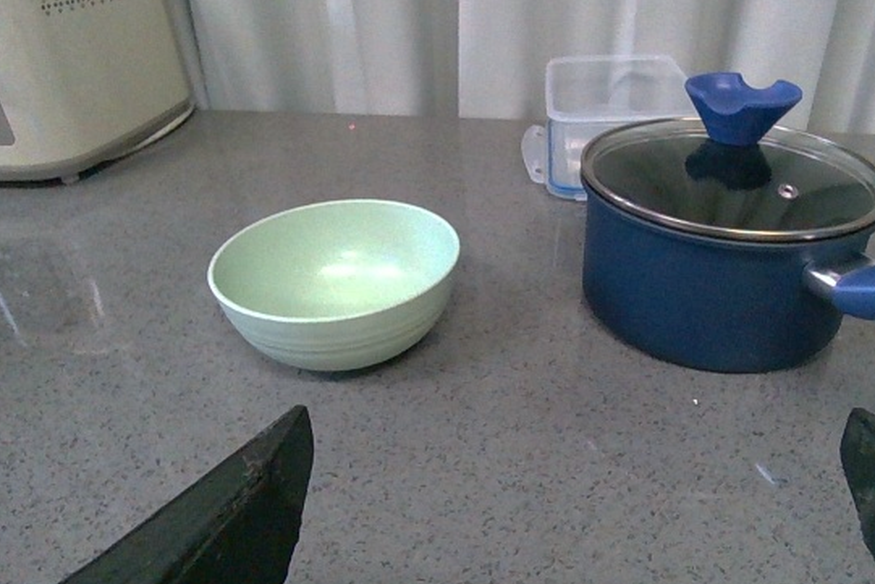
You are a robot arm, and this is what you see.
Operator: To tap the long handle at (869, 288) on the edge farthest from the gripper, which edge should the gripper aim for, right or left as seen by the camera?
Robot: Right
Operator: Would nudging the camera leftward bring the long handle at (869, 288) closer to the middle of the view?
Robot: No
